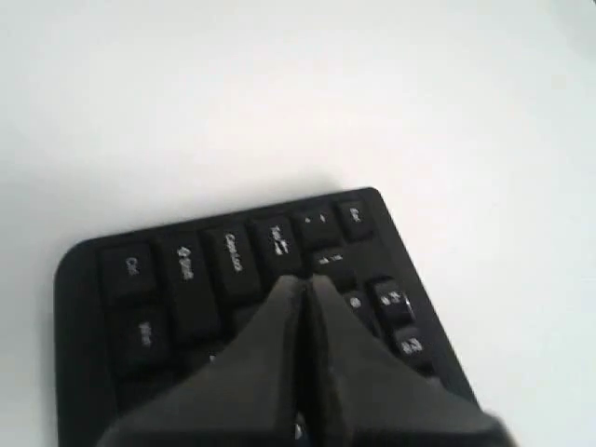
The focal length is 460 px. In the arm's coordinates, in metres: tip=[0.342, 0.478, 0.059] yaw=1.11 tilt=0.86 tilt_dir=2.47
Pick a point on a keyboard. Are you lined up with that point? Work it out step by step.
Keyboard: at (150, 302)
Where the gripper would land if lowered vertically: (255, 369)
Error right in the image ≈ -0.042 m
Error up in the image ≈ 0.019 m
Image right, in the arm's axes = (cos(yaw), sin(yaw)) = (cos(1.11), sin(1.11)) = (0.445, 0.896)
Image up, in the arm's axes = (-sin(yaw), cos(yaw)) = (-0.896, 0.445)
Move = error right × image right + error up × image up = -0.042 × (0.445, 0.896) + 0.019 × (-0.896, 0.445) = (-0.036, -0.029) m
Target = tip + move = (0.342, 0.478) + (-0.036, -0.029) = (0.306, 0.449) m
Distance to move = √((-0.036)² + (-0.029)²) = 0.046 m
Lined up (within 0.02 m)? 0.046 ≥ 0.02, so no
